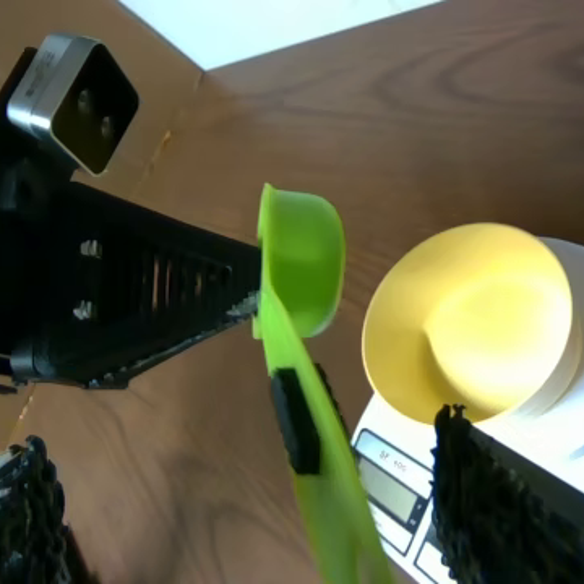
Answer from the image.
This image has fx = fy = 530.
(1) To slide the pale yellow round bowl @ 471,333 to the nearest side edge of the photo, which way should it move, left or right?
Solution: Right
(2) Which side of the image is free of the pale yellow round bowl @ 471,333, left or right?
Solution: Left
